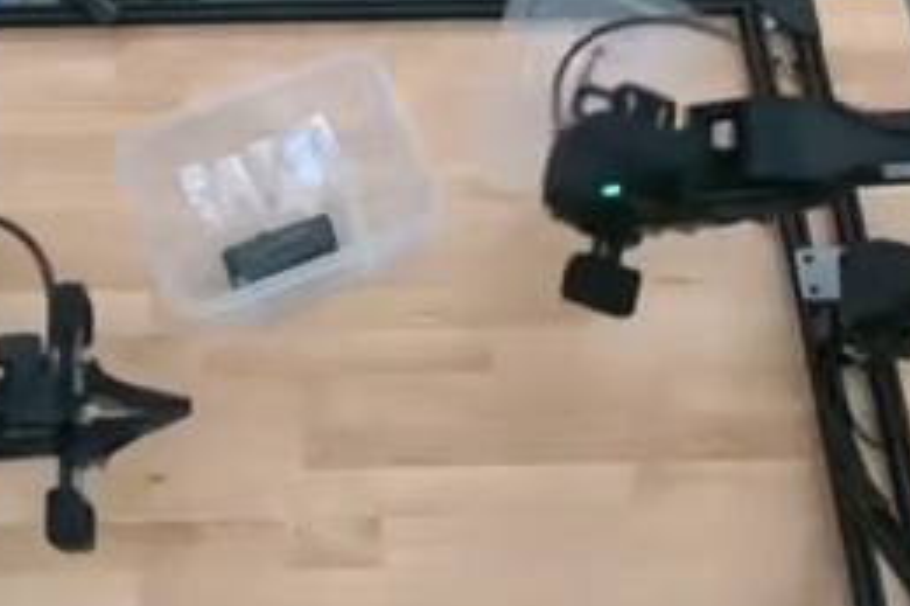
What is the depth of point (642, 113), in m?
0.898
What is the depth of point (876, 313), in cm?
90.1
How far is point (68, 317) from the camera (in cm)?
80.8
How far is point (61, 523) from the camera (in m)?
0.748
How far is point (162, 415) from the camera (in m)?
0.804
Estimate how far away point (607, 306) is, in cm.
87.4
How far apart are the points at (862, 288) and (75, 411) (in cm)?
63.5
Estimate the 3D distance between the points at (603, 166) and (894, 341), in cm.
35.7
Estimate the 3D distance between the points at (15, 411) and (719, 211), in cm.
48.2
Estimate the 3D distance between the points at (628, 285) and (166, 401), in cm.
36.8
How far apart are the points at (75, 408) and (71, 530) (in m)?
0.093
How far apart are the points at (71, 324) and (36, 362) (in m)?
0.063
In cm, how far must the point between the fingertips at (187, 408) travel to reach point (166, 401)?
1.7
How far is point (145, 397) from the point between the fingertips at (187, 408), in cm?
3.2
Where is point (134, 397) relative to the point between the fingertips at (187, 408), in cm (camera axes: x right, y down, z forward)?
-3.6, -1.0, -1.1
